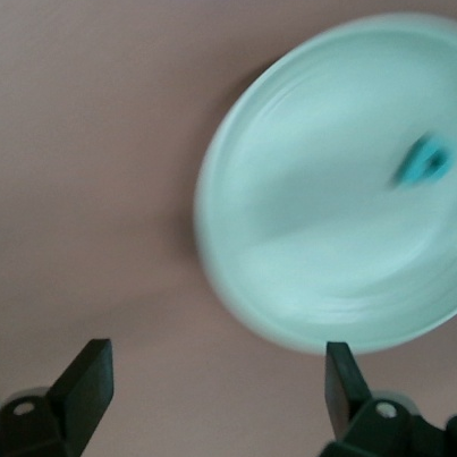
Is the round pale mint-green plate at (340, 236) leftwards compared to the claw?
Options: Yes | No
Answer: No
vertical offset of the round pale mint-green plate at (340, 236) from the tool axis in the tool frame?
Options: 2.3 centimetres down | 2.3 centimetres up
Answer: 2.3 centimetres up
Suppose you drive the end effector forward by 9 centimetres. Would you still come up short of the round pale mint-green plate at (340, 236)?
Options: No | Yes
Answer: Yes
